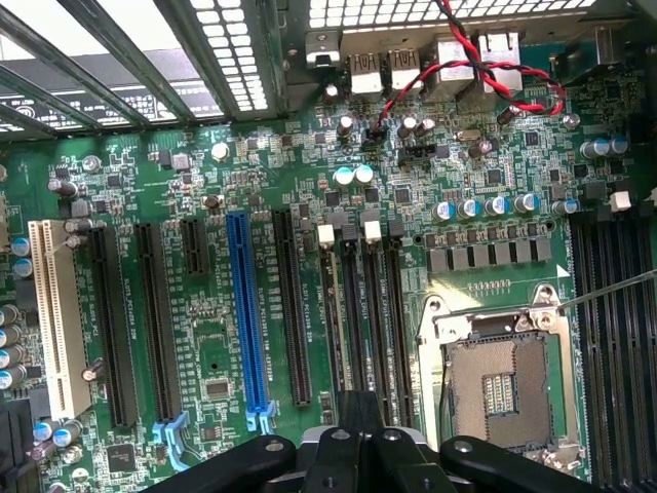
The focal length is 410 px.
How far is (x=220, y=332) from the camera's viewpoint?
0.623 ft

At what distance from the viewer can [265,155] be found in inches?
7.48

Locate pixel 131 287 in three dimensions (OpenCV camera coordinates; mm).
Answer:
(-91, 17, 187)

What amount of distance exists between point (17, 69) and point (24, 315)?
11.2 centimetres

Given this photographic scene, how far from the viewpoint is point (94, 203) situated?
0.607ft

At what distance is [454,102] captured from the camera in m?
0.194

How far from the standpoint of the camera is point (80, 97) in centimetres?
18.2

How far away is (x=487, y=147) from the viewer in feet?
0.609

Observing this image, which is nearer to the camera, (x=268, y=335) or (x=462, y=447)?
(x=462, y=447)

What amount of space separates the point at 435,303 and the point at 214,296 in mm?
106

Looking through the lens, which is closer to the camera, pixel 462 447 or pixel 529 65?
pixel 462 447

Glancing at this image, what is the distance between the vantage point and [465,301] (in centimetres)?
19.7

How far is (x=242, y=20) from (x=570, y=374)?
0.211 meters

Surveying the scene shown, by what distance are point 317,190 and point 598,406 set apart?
17.6 centimetres

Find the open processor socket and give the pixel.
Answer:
(502,380)

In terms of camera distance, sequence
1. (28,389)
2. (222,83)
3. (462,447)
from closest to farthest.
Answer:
(462,447), (222,83), (28,389)

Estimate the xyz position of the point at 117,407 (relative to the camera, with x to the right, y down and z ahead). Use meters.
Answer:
(-0.095, 0.071, 0.182)

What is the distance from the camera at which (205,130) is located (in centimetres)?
18.8
